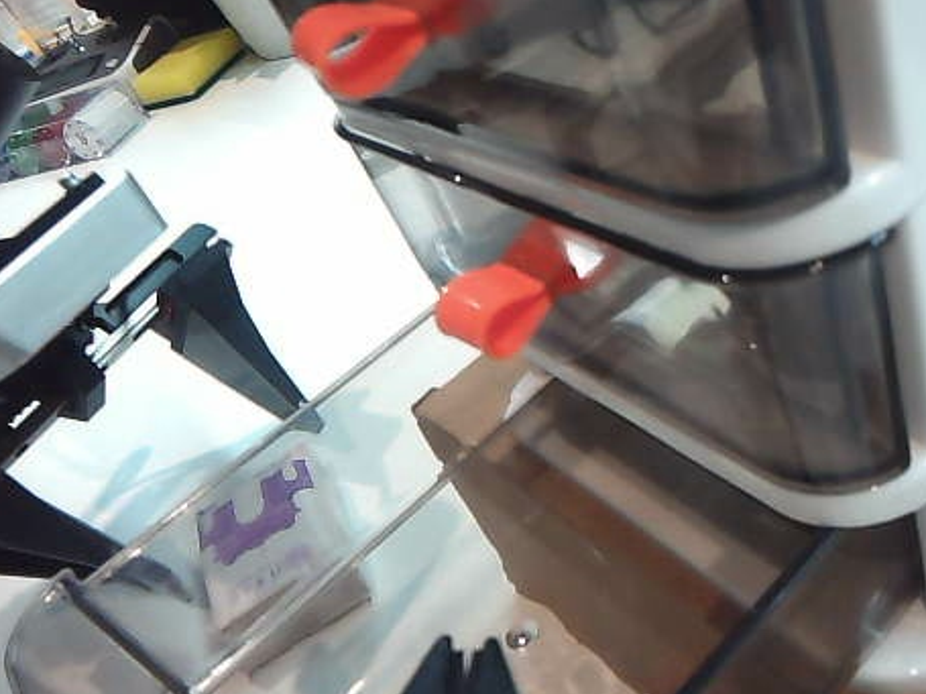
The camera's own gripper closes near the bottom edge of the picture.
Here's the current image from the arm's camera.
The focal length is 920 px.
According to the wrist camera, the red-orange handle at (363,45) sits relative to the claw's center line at 4.7 cm up.
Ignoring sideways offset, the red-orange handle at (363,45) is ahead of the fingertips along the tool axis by 6.5 cm.
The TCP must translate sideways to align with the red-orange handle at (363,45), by 1.9 cm to the left.
